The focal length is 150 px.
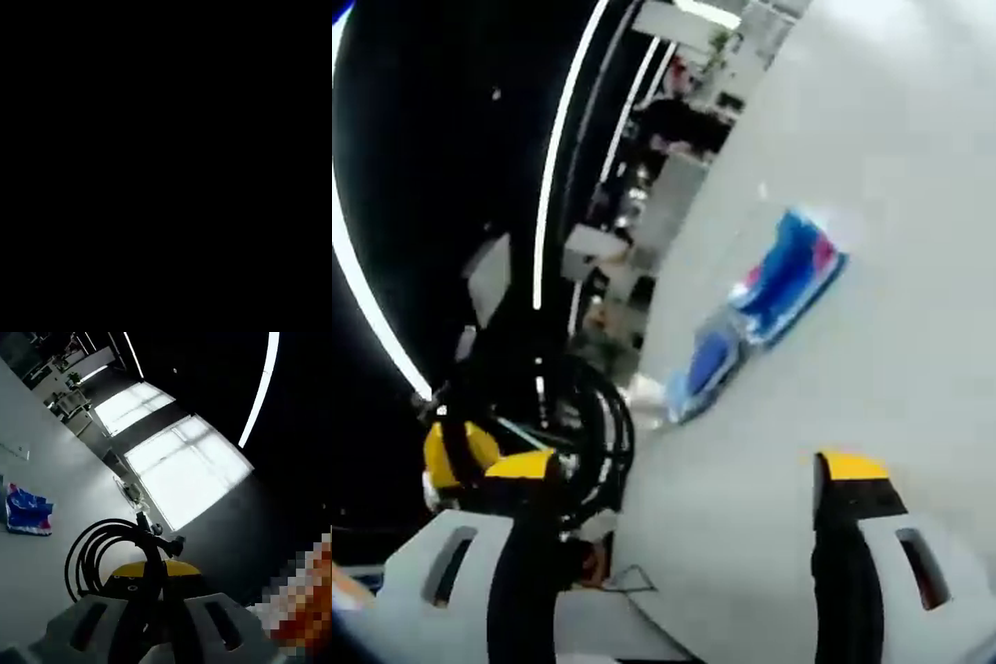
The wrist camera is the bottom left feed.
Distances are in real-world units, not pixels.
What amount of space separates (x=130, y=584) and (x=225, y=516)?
7.278 ft

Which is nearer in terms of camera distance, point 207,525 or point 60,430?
point 60,430

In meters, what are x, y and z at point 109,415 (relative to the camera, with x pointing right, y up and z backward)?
(-1.456, 2.192, -3.210)

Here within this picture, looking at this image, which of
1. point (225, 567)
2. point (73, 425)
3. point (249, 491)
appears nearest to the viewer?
point (225, 567)

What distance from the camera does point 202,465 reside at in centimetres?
244.6

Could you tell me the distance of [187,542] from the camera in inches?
81.46

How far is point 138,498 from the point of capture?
1.60 meters

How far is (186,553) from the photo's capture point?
2.02 meters

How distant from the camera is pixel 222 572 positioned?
1.82 m

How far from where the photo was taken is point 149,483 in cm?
251.0

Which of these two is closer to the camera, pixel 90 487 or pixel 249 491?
pixel 90 487

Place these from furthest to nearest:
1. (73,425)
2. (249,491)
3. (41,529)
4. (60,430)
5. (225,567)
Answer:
1. (73,425)
2. (249,491)
3. (225,567)
4. (60,430)
5. (41,529)

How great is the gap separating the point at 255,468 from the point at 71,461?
261.6 centimetres

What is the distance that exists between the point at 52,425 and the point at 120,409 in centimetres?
335.5

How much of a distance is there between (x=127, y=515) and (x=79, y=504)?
1.815 ft

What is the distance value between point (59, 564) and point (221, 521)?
2.13 m

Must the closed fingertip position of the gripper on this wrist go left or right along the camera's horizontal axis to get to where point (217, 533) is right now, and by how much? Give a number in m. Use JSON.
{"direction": "right", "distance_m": 0.777}

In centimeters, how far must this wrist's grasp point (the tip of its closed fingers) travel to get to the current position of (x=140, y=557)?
66.0

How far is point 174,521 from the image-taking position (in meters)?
2.26

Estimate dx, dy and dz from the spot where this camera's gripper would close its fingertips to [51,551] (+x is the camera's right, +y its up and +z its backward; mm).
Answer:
(-231, -68, -101)

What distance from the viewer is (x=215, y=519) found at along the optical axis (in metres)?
2.10

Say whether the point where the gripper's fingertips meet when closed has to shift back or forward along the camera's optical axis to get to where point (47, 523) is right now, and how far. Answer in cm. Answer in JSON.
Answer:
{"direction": "forward", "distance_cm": 12.8}

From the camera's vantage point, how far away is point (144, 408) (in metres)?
3.12

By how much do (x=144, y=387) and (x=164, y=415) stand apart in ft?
5.48

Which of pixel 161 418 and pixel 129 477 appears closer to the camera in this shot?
pixel 129 477

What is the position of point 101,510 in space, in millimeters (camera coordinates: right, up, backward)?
(-298, -60, -628)

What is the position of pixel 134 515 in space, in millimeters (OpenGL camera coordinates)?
(-261, -147, -1192)
